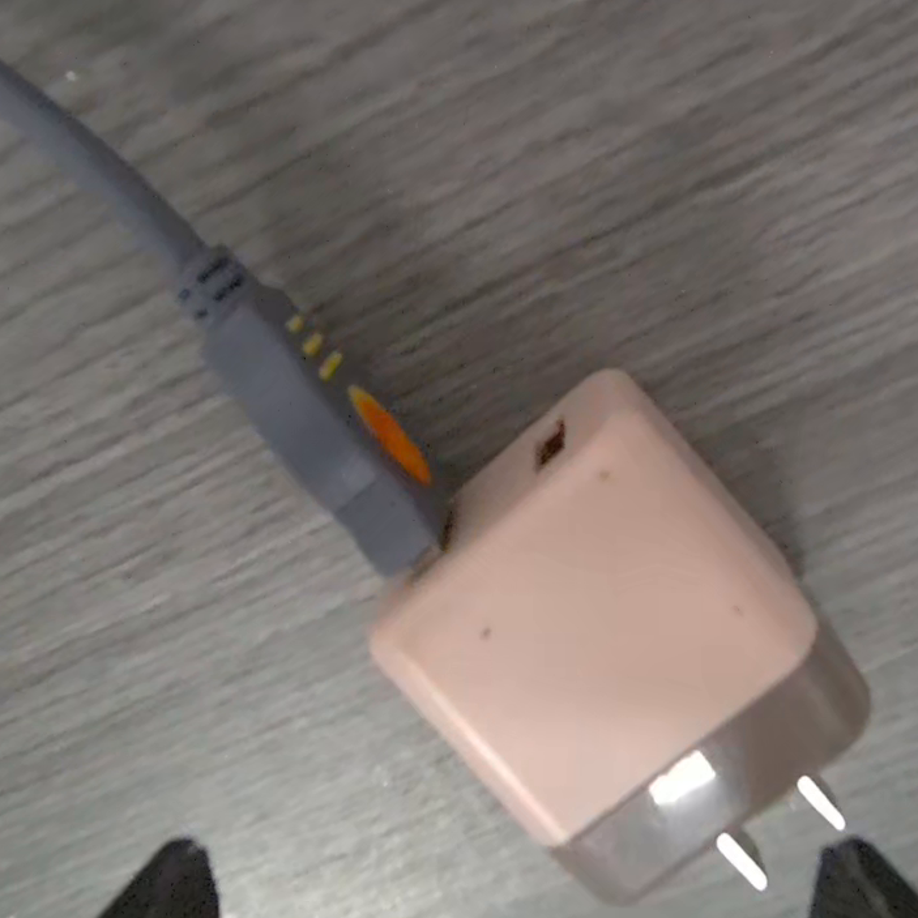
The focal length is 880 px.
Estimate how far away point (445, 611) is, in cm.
9.7
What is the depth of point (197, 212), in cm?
11.0
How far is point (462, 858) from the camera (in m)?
0.136
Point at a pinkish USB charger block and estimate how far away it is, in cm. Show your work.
Position in the image: (606, 643)
Edge pixels: (494, 792), (771, 543)
Size in pixels = √((771 - 494)² + (792 - 543)²) = 372 px
Physical size ≈ 4.1 cm
Depth = focal length × physical size / size in pixels = 880 × 4.1 / 372 = 9.7 cm
